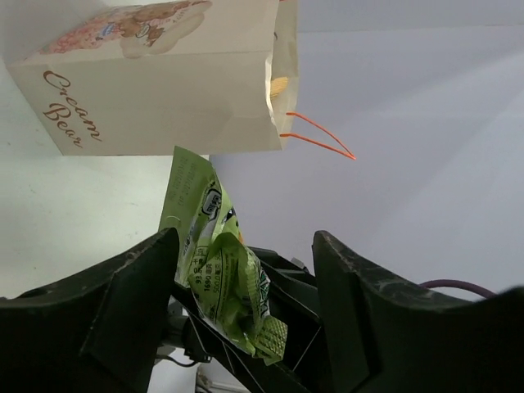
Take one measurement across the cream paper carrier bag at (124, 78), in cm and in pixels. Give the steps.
Real size ~ 34.1 cm
Opposite edges: (16, 80), (297, 75)
Size in the image = sqrt((297 - 16)**2 + (80 - 75)**2) = 281 px
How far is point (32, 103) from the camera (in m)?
0.340
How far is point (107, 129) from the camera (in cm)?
35.0
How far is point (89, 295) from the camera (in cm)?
7.3
